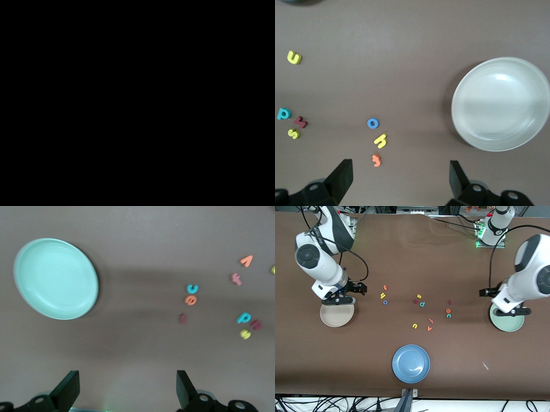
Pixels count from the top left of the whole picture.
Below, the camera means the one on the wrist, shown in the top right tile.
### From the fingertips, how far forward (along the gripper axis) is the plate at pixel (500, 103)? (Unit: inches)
7.8 inches

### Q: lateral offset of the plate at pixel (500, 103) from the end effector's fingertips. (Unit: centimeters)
right by 20.0 centimeters

